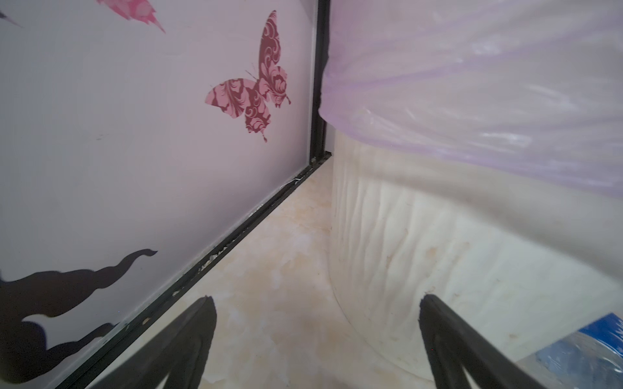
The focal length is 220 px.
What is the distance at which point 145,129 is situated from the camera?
0.231m

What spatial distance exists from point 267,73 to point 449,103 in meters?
0.345

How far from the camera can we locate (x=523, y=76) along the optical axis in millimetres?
63

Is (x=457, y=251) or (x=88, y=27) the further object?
(x=88, y=27)

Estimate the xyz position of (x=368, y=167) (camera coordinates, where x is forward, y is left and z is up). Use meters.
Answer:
(0.132, -0.033, 0.010)

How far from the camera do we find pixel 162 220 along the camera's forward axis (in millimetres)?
278

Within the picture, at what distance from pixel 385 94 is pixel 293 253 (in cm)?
25.6

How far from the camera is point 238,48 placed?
30.0 cm

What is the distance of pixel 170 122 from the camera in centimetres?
25.0

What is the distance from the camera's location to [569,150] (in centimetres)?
6.1

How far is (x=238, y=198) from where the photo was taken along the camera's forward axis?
15.48 inches

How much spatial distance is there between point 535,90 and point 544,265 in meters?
0.073

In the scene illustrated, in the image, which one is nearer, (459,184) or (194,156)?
(459,184)

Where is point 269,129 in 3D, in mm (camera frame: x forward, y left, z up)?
(411, 86, 98)

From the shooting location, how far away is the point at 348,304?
0.740 ft

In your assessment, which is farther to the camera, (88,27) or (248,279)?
(248,279)

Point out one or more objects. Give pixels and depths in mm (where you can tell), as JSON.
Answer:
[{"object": "blue-labelled bottle", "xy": [580, 350]}, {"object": "bin wall", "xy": [438, 236], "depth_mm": 115}]
